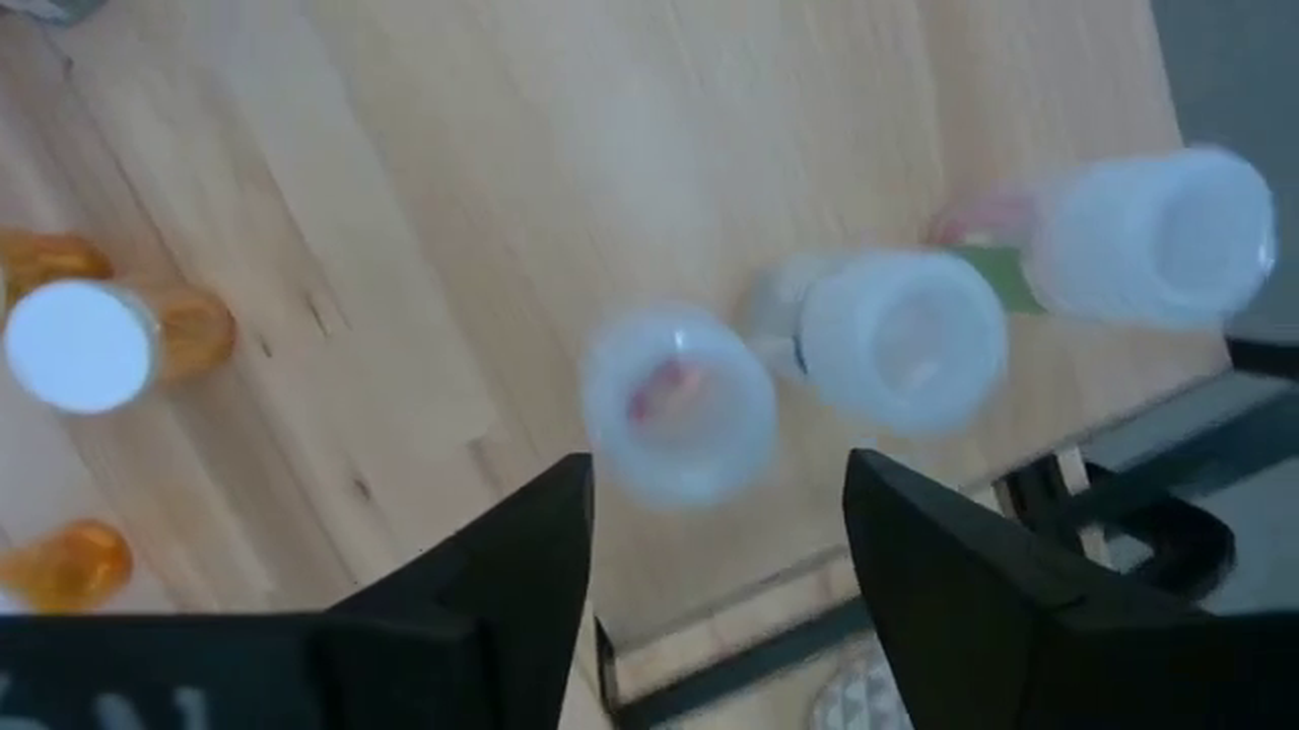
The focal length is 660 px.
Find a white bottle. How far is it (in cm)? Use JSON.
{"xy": [877, 323], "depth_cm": 11.9}
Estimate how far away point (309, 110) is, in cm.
28.0
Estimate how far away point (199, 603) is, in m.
0.309
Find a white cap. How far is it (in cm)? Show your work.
Location: (78, 333)
Endpoints: (79, 280), (79, 412)
Apparent size = 412 - 280 = 132 px
Real size: about 4.6 cm
Depth = focal length * real size / apparent size = 660 * 4.6 / 132 = 23.0 cm
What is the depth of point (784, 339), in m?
0.153
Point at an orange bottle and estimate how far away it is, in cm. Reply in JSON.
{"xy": [65, 574], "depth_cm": 26.6}
